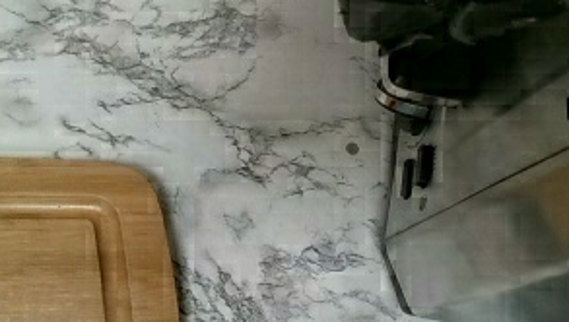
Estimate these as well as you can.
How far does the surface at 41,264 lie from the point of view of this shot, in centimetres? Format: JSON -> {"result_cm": 22.3}
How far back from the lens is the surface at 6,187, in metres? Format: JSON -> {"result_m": 0.230}
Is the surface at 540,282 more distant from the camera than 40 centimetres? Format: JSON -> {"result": false}
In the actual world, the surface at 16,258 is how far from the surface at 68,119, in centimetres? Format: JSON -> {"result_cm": 6.6}
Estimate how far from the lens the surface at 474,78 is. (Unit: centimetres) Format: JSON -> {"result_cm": 18.8}
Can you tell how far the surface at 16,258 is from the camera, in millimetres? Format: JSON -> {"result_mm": 222}
